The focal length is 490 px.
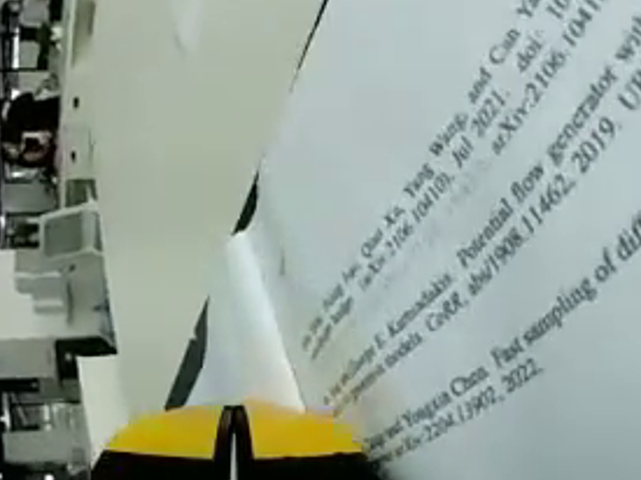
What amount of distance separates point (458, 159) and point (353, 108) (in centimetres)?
2.8

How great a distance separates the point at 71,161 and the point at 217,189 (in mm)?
2776

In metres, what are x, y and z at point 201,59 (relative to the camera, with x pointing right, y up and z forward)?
(-0.048, 0.076, 0.192)

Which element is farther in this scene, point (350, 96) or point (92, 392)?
point (92, 392)

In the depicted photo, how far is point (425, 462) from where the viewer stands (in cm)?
7.6

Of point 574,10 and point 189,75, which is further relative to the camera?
point 189,75

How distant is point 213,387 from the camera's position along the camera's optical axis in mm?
181

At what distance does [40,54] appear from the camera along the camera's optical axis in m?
4.16

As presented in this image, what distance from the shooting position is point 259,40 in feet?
0.46

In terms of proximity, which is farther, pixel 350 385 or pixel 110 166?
pixel 110 166

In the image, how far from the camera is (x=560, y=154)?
0.05m

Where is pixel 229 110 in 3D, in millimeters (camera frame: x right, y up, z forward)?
(-31, 46, 168)

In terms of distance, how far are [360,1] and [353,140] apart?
25 millimetres

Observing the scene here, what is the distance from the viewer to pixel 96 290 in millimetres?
3462

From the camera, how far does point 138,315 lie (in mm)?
374

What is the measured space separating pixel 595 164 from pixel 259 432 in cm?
8.0

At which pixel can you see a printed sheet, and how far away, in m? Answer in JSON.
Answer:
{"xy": [625, 206], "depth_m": 0.044}

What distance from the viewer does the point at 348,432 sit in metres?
0.10
